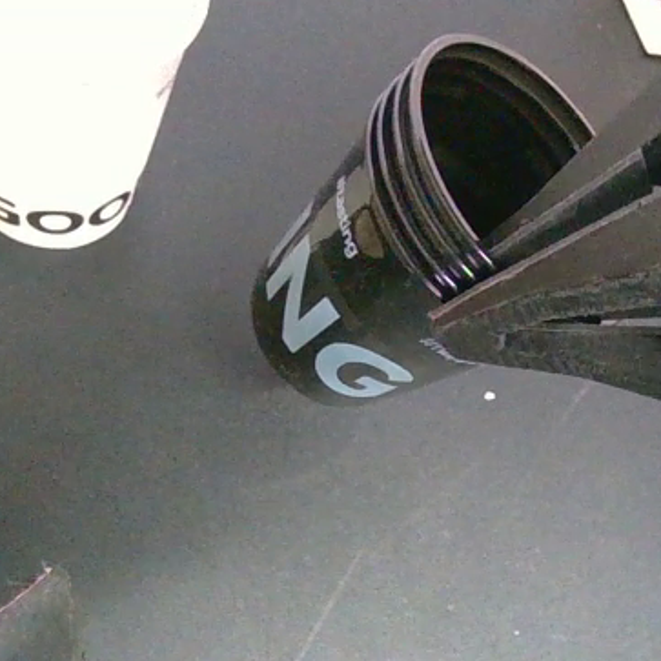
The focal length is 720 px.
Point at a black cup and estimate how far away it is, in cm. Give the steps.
Position in the image: (468, 132)
Endpoints: (310, 395), (536, 72)
Size in pixels = √((536 - 310)² + (395 - 72)²) = 394 px
Actual size ≈ 12.3 cm
Depth = focal length · actual size / size in pixels = 720 · 12.3 / 394 = 22.5 cm
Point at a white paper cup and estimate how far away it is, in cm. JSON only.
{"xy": [48, 37], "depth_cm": 17.4}
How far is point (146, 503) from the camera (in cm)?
25.7
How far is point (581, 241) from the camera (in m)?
0.14
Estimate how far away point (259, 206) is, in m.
0.32
